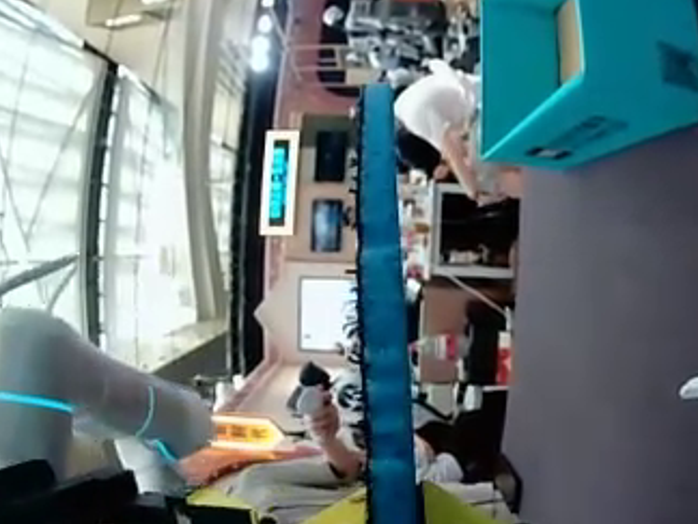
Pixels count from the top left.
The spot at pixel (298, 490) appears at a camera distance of 3.8 ft.
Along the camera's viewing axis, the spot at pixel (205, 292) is 22.4 ft out.
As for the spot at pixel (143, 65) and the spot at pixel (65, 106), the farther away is the spot at pixel (143, 65).
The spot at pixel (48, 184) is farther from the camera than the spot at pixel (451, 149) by 7.2 ft.
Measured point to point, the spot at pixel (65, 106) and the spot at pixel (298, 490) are 18.1 ft apart.
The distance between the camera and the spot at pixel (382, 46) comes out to 14.7 ft.
